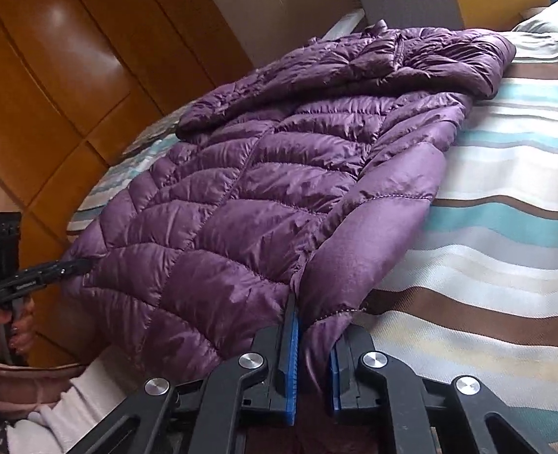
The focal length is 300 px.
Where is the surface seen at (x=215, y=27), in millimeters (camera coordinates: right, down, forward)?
(-413, -1197, 1505)

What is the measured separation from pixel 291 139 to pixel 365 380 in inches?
10.38

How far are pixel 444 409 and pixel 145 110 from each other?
4.960 ft

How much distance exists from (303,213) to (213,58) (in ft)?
5.498

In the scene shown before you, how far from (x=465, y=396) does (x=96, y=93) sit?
1.472 metres

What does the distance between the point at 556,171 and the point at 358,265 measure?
0.205 metres

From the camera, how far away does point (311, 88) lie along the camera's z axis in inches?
14.94

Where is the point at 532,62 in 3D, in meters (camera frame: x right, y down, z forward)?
(0.332, -0.226, 0.249)

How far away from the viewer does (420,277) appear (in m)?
0.163

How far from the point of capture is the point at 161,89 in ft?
4.310

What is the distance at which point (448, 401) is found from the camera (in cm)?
6.5

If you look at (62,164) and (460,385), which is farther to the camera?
(62,164)

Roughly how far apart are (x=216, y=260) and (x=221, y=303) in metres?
0.043

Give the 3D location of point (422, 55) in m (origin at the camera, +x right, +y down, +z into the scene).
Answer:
(0.177, -0.221, 0.307)

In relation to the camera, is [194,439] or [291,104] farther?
[291,104]

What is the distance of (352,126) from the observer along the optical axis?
28.0 cm

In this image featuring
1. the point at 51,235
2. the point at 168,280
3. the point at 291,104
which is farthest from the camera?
the point at 51,235

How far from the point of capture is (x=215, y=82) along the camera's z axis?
5.132ft

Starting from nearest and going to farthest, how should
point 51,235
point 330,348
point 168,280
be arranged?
point 330,348
point 168,280
point 51,235

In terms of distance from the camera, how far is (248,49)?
1.688 m

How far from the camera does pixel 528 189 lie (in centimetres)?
17.0

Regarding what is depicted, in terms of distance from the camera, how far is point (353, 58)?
36.5cm

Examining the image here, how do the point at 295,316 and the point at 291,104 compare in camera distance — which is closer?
the point at 295,316
